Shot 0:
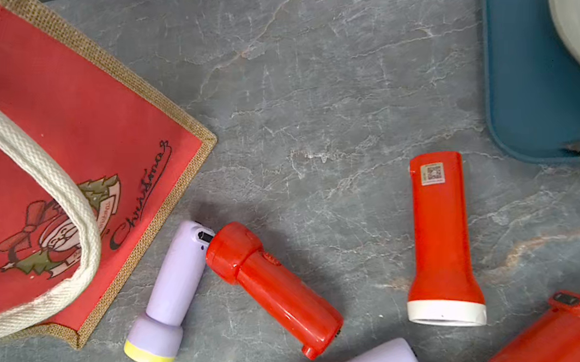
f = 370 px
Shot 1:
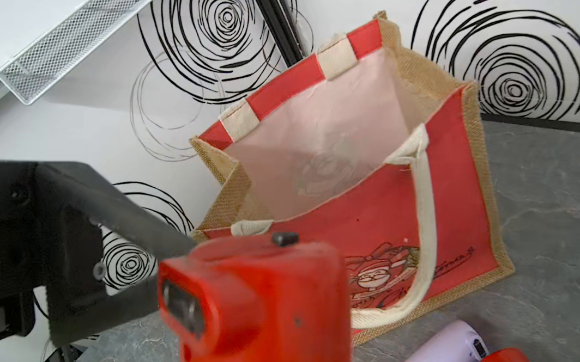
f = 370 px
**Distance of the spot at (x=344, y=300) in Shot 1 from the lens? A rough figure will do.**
It's about 3 in away.

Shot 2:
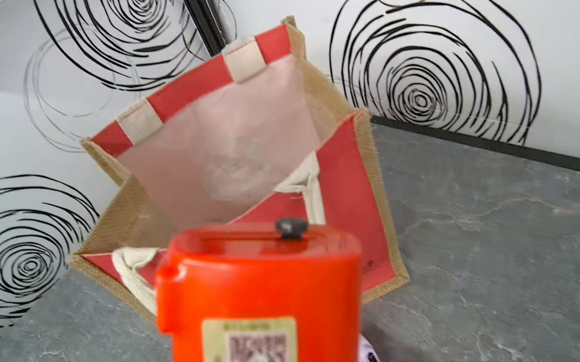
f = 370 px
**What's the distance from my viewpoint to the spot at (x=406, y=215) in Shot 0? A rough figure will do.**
It's 12 in away.

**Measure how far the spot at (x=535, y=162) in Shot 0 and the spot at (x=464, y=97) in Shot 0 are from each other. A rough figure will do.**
Straight line: 3 in.

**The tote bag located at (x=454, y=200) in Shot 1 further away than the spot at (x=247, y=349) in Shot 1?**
Yes.

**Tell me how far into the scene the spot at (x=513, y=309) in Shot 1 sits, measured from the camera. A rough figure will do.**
Its depth is about 15 in.

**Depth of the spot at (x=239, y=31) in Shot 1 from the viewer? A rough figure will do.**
30 in, roughly.

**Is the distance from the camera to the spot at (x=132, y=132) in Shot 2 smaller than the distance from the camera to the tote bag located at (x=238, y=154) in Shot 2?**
Yes.

